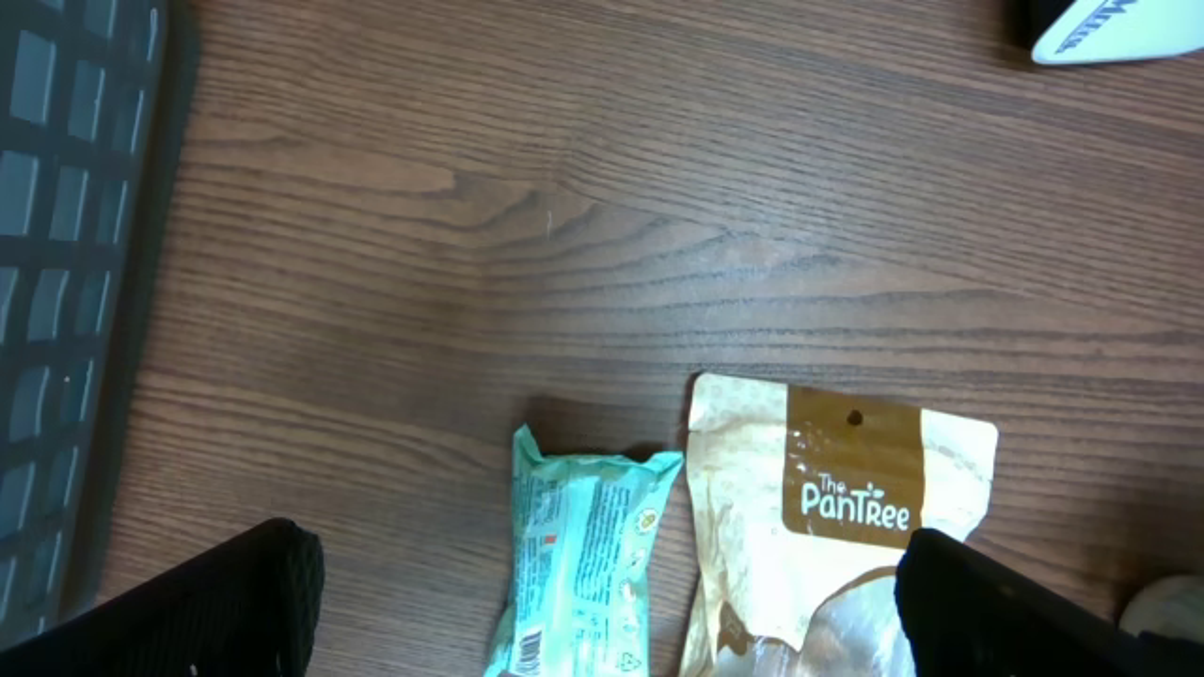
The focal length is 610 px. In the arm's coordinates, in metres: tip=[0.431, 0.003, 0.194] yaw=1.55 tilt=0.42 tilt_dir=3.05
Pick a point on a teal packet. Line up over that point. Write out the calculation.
Teal packet: pixel (587, 499)
Where the gripper would land: (588, 394)
Offset right in the picture ≈ 0.000 m
Offset up in the picture ≈ -0.042 m
Picture right, in the arm's axes = (cos(yaw), sin(yaw)) = (cos(1.55), sin(1.55)) = (0.021, 1.000)
Picture up, in the arm's axes = (-sin(yaw), cos(yaw)) = (-1.000, 0.021)
Move = offset right × picture right + offset up × picture up = 0.000 × (0.021, 1.000) + (-0.042) × (-1.000, 0.021) = (0.042, -0.001) m
Target = tip + move = (0.431, 0.003) + (0.042, -0.001) = (0.473, 0.002) m
Length of the move = √(0.042² + (-0.001)²) = 0.042 m
Lined up before moving (within 0.02 m)? 0.042 ≥ 0.02, so no
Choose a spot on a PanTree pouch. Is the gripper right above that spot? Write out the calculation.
PanTree pouch: pixel (824, 471)
Where the gripper would land: (588, 394)
Offset right in the picture ≈ 0.107 m
Offset up in the picture ≈ -0.031 m
Picture right, in the arm's axes = (cos(yaw), sin(yaw)) = (cos(1.55), sin(1.55)) = (0.021, 1.000)
Picture up, in the arm's axes = (-sin(yaw), cos(yaw)) = (-1.000, 0.021)
Move = offset right × picture right + offset up × picture up = 0.107 × (0.021, 1.000) + (-0.031) × (-1.000, 0.021) = (0.033, 0.106) m
Target = tip + move = (0.431, 0.003) + (0.033, 0.106) = (0.464, 0.109) m
Length of the move = √(0.033² + 0.106²) = 0.111 m
Lined up (within 0.02 m)? 0.111 ≥ 0.02, so no
